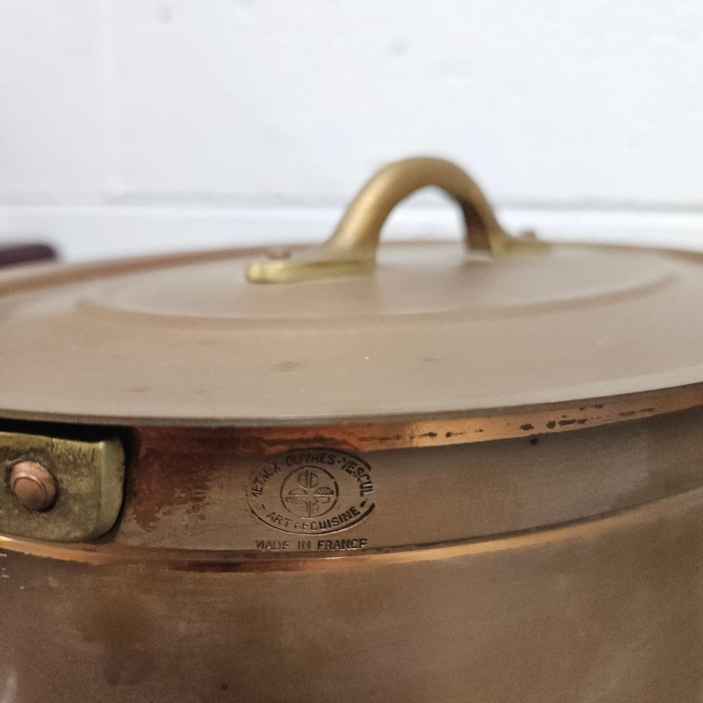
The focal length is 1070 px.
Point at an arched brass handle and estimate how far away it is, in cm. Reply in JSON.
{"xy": [373, 216], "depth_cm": 28.3}
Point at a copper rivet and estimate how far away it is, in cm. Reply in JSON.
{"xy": [33, 485], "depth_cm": 18.2}
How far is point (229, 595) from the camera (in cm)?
18.5
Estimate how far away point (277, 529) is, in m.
0.183
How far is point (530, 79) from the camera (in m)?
0.389
